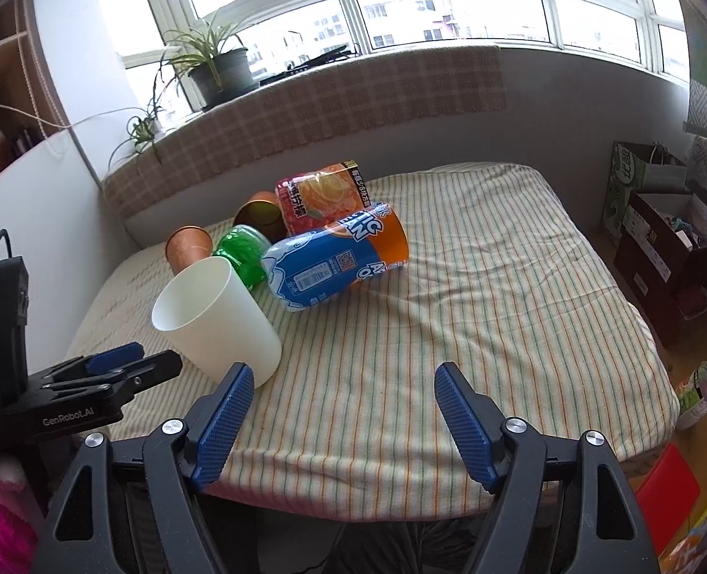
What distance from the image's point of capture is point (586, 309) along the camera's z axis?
0.193 meters

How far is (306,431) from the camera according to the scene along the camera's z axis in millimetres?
193

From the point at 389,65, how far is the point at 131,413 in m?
0.606

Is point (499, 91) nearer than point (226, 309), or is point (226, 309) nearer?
point (226, 309)

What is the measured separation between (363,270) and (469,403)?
0.604 ft

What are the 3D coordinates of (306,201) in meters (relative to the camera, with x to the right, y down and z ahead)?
(-0.049, -0.090, 0.302)

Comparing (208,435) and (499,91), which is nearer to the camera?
(208,435)

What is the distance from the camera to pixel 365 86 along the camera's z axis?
419 millimetres

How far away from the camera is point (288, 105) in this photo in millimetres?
444

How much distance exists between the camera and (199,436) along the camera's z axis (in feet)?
0.218

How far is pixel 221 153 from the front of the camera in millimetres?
504

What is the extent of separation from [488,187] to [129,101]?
0.997 meters

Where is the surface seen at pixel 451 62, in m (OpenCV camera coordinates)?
(0.167, -0.375, 0.373)

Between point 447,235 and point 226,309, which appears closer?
point 226,309

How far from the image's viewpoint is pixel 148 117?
41.3 cm

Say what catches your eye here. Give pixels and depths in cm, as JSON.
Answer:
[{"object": "blue-and-orange bottle", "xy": [336, 261], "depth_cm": 24.6}]

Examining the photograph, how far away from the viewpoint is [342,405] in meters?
0.203

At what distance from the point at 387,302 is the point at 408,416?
0.103 meters
